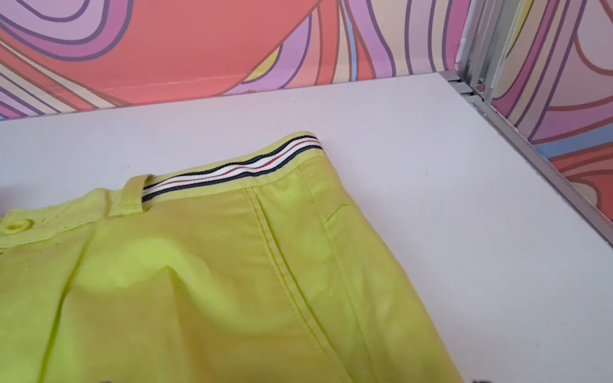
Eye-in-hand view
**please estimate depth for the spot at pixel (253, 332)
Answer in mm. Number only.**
186

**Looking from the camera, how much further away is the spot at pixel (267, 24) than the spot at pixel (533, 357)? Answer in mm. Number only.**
198

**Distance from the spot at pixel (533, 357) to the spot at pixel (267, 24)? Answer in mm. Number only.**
362

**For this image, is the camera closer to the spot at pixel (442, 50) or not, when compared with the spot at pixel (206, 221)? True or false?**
False.

